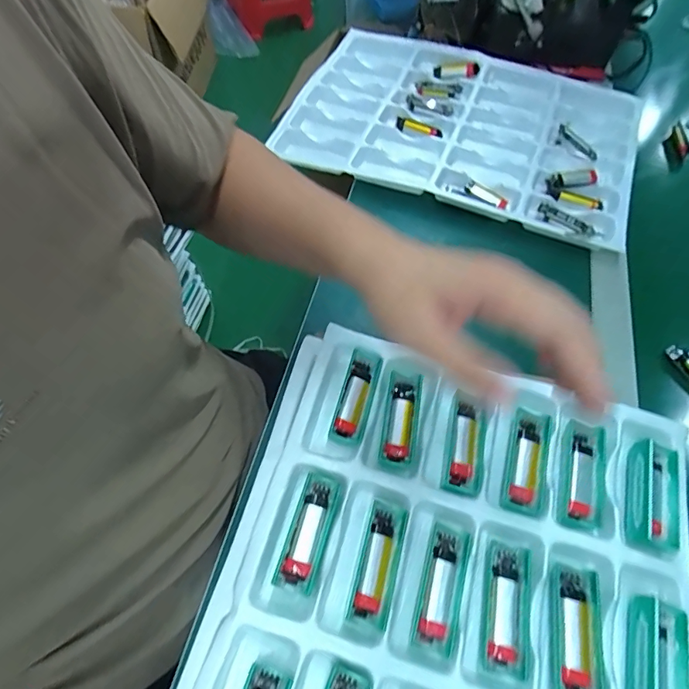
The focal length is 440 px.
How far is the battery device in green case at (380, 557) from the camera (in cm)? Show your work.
Endpoints: (390, 505), (364, 624)
Real size ~ 8.7 cm
Size in the image = sqrt((390 - 364)**2 + (624 - 505)**2) = 122 px
Depth = focal length * real size / size in the image = 440 * 8.7 / 122 = 31.4 cm
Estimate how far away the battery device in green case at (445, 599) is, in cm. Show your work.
Endpoints: (451, 525), (432, 654)
Real size ~ 9.2 cm
Size in the image = sqrt((451 - 432)**2 + (654 - 525)**2) = 130 px
Depth = focal length * real size / size in the image = 440 * 9.2 / 130 = 31.1 cm
